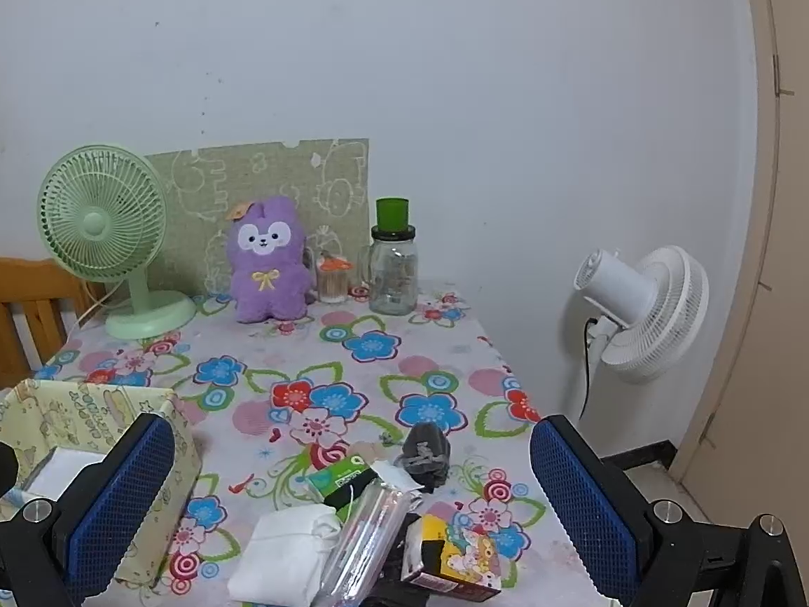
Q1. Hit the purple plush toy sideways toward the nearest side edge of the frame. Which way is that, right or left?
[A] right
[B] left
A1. B

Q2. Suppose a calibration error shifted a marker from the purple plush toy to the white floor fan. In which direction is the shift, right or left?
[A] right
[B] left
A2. A

